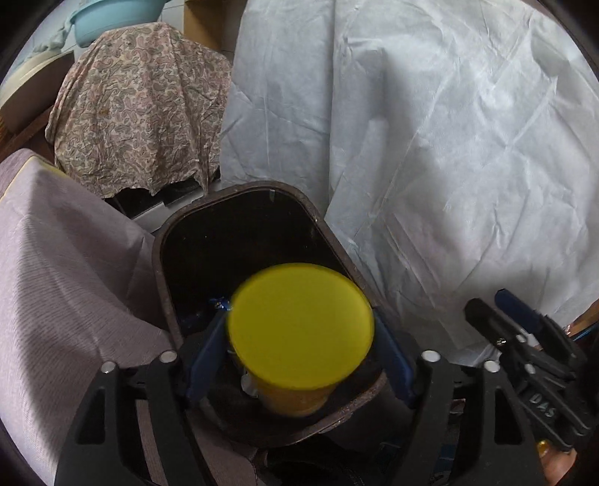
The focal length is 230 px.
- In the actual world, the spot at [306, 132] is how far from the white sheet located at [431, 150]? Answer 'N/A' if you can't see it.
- 0.230 m
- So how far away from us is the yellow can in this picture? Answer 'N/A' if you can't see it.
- 0.088 m
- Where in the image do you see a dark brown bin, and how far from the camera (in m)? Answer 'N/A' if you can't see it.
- [240, 194], 0.299 m
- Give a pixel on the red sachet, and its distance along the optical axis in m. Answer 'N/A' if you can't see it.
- N/A
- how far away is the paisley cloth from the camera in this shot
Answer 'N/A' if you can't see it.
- 0.413 m
